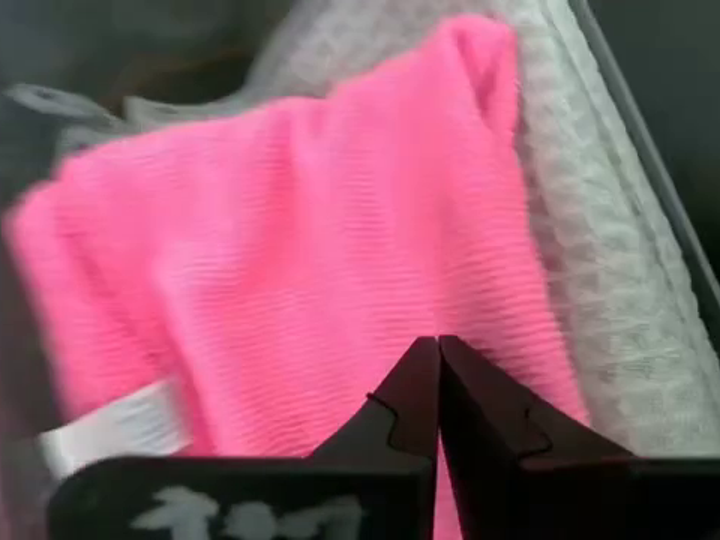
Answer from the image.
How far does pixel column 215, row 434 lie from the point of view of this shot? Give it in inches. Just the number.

5.0

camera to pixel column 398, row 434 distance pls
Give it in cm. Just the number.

6.2

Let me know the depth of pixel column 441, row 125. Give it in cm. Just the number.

11.5

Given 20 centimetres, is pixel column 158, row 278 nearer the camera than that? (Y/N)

Y

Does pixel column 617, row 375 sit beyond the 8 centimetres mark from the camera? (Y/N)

Y

